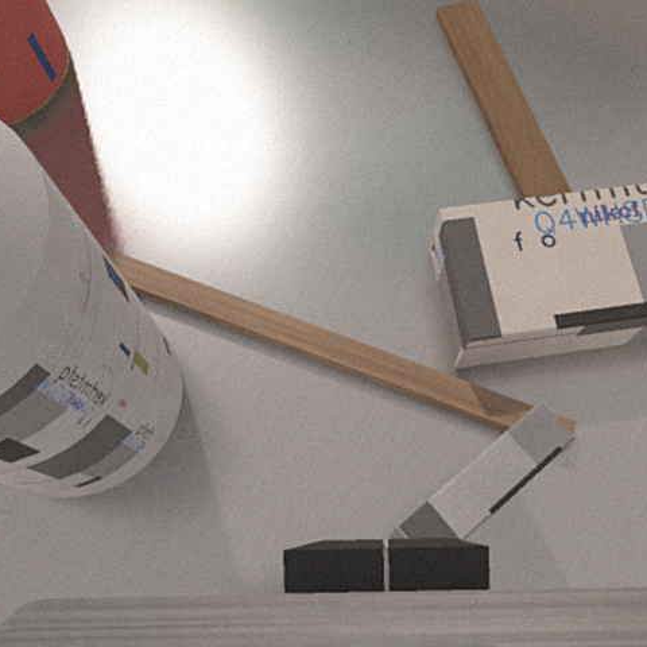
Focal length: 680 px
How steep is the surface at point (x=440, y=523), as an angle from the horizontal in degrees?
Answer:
approximately 0 deg
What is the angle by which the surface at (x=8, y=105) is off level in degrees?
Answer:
approximately 90 deg
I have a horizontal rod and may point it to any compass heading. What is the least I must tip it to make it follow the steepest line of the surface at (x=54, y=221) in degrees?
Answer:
approximately 89 deg
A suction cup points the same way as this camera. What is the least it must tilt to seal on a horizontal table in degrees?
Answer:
approximately 21 deg
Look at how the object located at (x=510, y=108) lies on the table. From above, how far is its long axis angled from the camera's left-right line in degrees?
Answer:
approximately 73 deg
